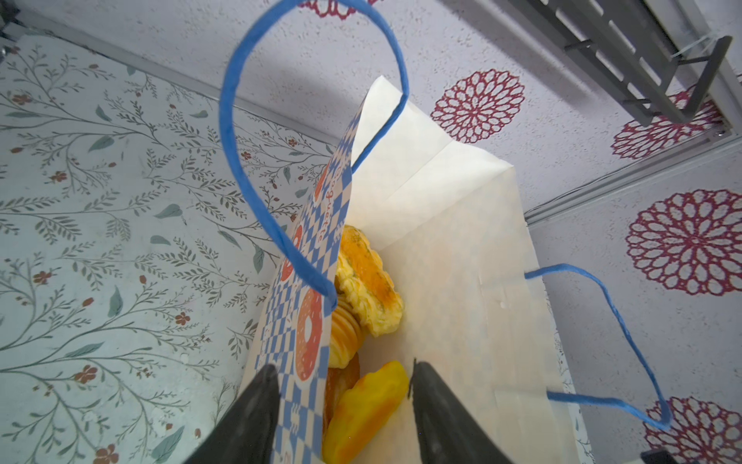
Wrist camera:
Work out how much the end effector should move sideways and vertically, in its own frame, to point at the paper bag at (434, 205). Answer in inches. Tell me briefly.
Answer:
Go 4.0 in to the right and 0.9 in down.
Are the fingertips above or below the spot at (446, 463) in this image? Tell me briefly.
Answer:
The fingertips appear above the spot at (446, 463) in the image.
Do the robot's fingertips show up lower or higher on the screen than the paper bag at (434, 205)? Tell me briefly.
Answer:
In the picture, the robot's fingertips appear lower than the paper bag at (434, 205).
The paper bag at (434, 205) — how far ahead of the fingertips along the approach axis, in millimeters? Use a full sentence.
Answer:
Counting only the direction the gripper points, the paper bag at (434, 205) is ahead of the jaw tips by 215 mm.
